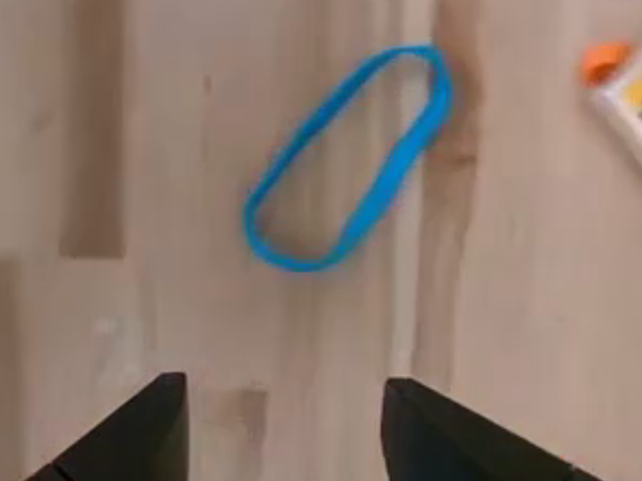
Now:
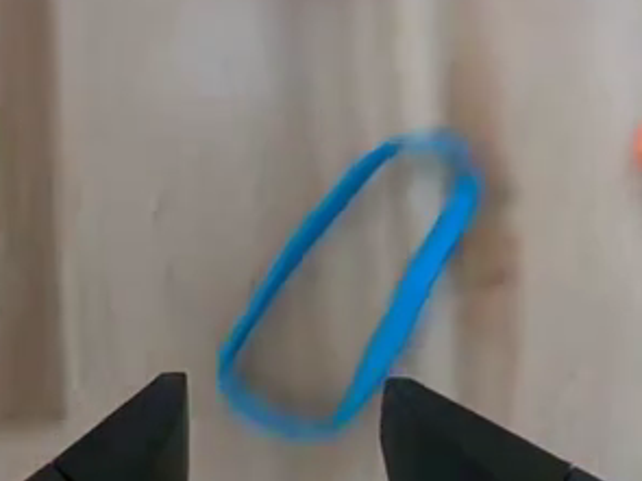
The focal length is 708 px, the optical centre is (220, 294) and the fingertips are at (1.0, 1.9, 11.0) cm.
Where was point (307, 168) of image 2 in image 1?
[323, 65]
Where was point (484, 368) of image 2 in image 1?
[444, 230]
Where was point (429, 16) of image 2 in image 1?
out of view
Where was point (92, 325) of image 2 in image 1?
[147, 183]
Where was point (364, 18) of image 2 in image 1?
out of view
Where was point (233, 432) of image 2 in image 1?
[249, 264]
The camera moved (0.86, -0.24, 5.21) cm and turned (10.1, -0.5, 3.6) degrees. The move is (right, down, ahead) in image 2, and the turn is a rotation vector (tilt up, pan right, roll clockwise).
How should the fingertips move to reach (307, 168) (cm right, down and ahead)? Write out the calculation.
Match in image 1: (323, 65)
Lens distortion: small
With the camera's turn undone = (323, 65) rotated by (-10.1, 0.5, -3.6) degrees = (315, 191)
Shift in y = 191 - 168 = 23 px
Pixels from centre = 191 - 294 = -103 px
Depth = (focal length · move down - pixels from centre · move ahead) / shift = (708 · (-0.24) - (-103) · 5.21) / 23 = (-169.92 - (-536.63)) / 23 = 366.71 / 23 = 15.9 cm
Right of the camera = (x - centre x) · depth / focal length = (307 - 220) · 15.9 / 708 = 2.0 cm
Down from the camera = (y - centre y) · depth / focal length = (168 - 294) · 15.9 / 708 = -2.8 cm
From the fingertips = (right, down, depth) - fingertips = (2.0, -2.8, 15.9) - (1.0, 1.9, 11.0) = (1.0, -4.7, 4.9) cm
Would the fingertips close on that exact spot? no
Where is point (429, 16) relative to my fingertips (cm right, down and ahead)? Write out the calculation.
Match in image 1: out of view, so can't triangulate
Estimated depth ≈ 16.3 cm
Right of the camera = (x - centre x) · depth / focal length = (429 - 220) · 16.3 / 708 = 4.8 cm
Down from the camera = (y - centre y) · depth / focal length = (16 - 294) · 16.3 / 708 = -6.4 cm
From the fingertips = (right, down, depth) - fingertips = (4.8, -6.4, 16.3) - (1.0, 1.9, 11.0) = (3.8, -8.3, 5.3) cm
Would the fingertips close on that exact spot? no
